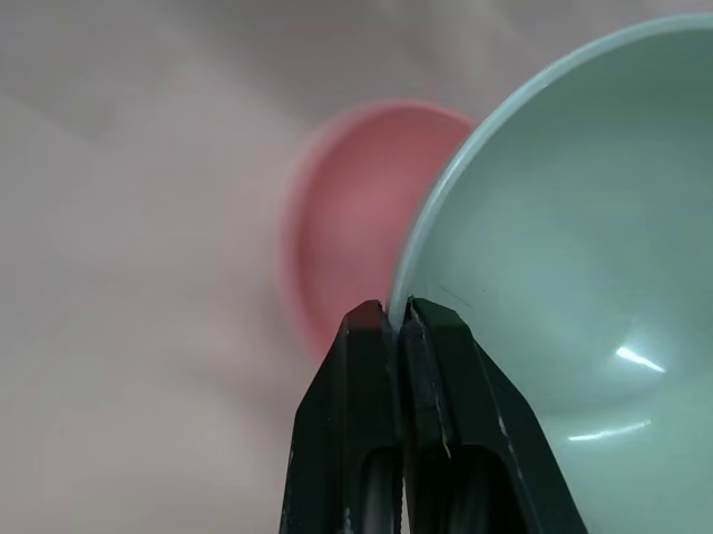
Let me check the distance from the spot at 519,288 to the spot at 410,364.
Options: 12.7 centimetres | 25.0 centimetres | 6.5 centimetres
6.5 centimetres
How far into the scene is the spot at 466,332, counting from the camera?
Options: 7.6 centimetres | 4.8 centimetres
7.6 centimetres
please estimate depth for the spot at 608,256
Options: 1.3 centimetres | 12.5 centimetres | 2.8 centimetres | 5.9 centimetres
12.5 centimetres
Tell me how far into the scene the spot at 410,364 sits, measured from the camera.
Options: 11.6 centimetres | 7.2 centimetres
7.2 centimetres
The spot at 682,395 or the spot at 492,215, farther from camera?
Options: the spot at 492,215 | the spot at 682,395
the spot at 682,395
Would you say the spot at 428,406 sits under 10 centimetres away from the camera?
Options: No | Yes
Yes
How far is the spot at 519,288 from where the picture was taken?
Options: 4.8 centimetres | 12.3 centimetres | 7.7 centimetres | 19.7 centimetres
12.3 centimetres
